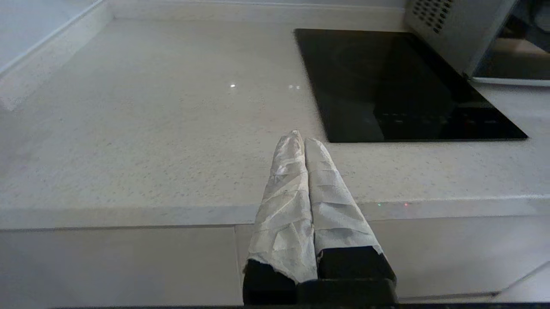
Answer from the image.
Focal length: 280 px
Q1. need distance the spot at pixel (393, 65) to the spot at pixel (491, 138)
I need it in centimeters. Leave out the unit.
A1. 24.5

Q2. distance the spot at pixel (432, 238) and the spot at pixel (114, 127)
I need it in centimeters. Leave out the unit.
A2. 46.6

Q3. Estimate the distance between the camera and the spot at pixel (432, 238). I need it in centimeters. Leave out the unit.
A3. 37.1

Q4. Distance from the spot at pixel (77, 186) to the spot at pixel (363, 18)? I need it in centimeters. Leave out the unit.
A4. 76.0

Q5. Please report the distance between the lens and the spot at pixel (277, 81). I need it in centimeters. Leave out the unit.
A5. 51.1

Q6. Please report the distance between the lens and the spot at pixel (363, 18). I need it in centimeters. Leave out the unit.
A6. 75.3

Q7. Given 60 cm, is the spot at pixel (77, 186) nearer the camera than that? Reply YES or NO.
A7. YES

